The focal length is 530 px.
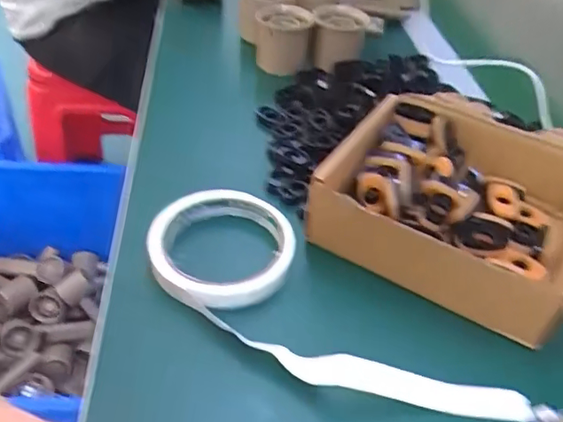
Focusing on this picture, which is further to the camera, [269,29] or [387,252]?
[269,29]

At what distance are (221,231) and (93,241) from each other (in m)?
0.714

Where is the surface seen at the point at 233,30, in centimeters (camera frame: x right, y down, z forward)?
(-5.5, -20.7, 61.0)

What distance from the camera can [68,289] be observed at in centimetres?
99.3

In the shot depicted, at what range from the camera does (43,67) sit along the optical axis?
96.2 cm

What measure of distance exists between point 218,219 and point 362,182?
106 mm

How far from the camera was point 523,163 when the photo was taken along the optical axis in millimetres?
414

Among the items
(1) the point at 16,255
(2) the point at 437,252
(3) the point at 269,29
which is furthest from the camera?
(1) the point at 16,255

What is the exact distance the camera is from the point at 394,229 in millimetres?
315

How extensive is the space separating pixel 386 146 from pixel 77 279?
78.6cm

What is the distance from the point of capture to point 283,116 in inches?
17.96

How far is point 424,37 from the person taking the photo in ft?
2.369

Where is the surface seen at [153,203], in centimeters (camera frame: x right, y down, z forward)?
(-25.1, -1.5, 105.0)

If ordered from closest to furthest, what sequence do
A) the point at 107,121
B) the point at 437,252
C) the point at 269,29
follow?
the point at 437,252 < the point at 269,29 < the point at 107,121

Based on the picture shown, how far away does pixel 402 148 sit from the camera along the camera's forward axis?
381 mm

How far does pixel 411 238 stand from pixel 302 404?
0.113 metres

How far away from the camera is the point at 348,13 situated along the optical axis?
54.1cm

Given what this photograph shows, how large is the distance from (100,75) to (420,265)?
0.780 meters

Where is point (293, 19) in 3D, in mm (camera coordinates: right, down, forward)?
(12, -189, 523)

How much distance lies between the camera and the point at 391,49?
1.872 ft

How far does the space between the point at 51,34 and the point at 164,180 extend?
312mm

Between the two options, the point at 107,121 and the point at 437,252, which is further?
the point at 107,121

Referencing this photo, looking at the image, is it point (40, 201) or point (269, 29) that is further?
point (40, 201)
